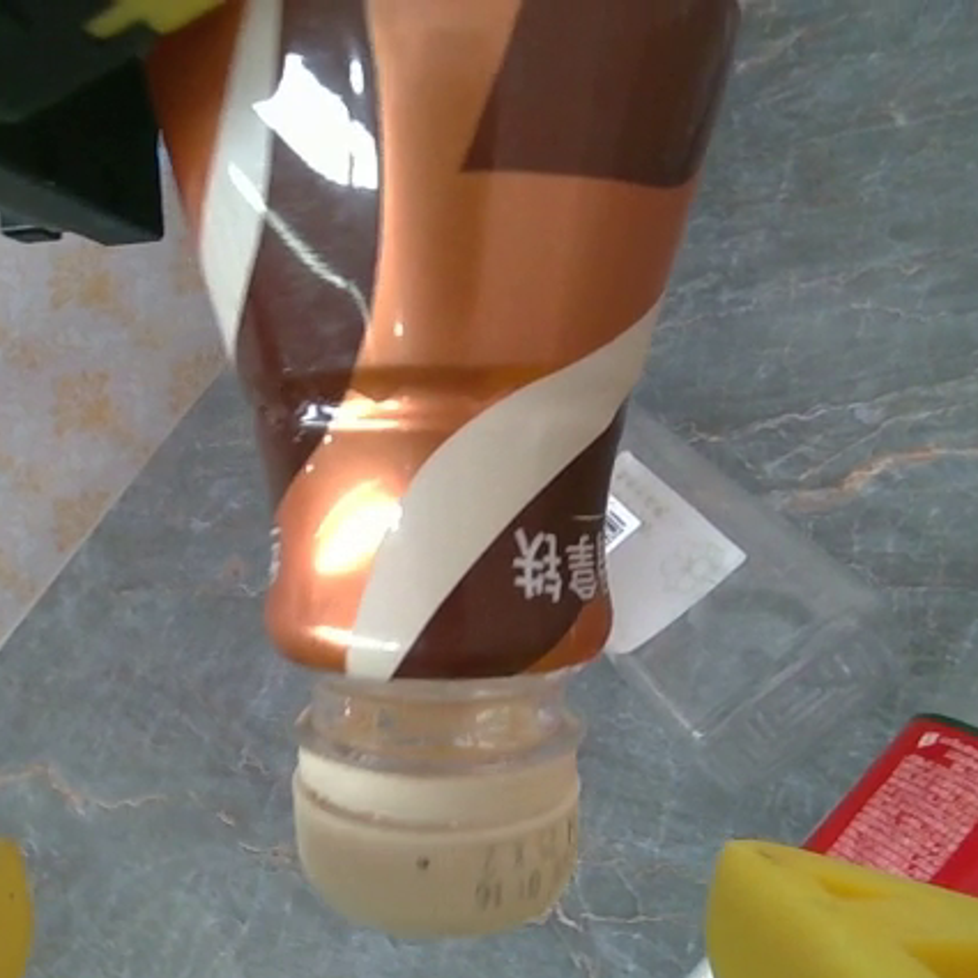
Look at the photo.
Q1. Measured horizontally, which is nearer the left border of the photo: the brown bottle at <426, 346> or the white label at <703, 564>?
A1. the brown bottle

Q2. If a robot mixed up left and right and fetched what it thought was the right one of the brown bottle at <426, 346> and the red-label bottle at <967, 841> in this image, which would it bring, the brown bottle at <426, 346> or the red-label bottle at <967, 841>?
A2. the brown bottle

Q3. To slide the white label at <703, 564> to the nearest side edge of the photo, which way should it move, right or left?
A3. right

Q4. Suppose the red-label bottle at <967, 841> gets nudged to the right in the picture; would it end up more centred?
A4. no

Q5. First claim: the white label at <703, 564> is nearer the camera than the brown bottle at <426, 346>. Second claim: the brown bottle at <426, 346> is nearer the camera than the white label at <703, 564>. Which is true, the first claim or the second claim?
A5. the second claim

